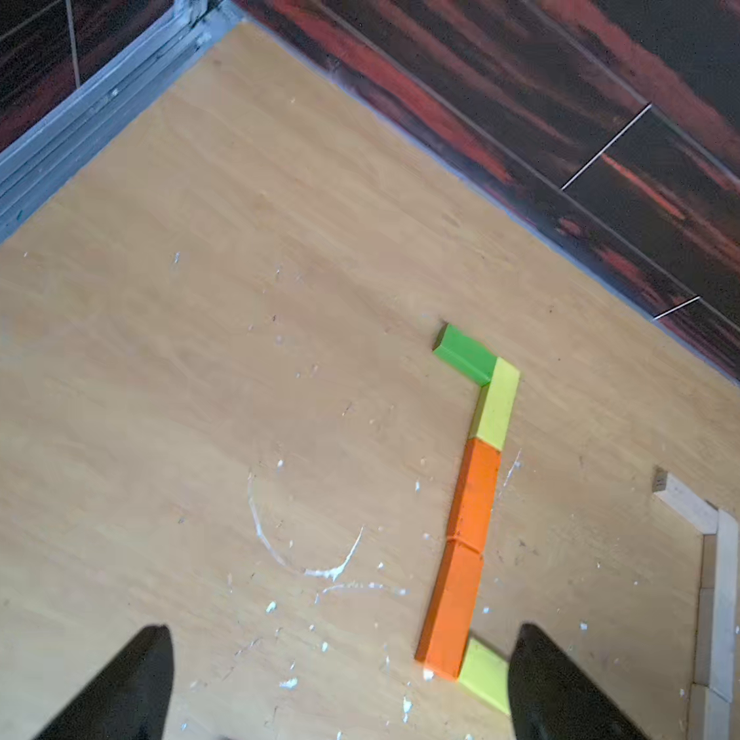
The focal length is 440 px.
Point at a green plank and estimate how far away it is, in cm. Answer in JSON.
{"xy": [467, 356], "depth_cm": 42.4}
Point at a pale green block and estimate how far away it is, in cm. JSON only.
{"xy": [493, 413], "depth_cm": 41.4}
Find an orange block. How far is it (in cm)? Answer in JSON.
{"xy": [444, 634], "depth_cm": 32.8}
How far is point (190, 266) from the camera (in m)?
0.363
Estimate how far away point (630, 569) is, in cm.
43.0
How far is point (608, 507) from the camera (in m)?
0.446
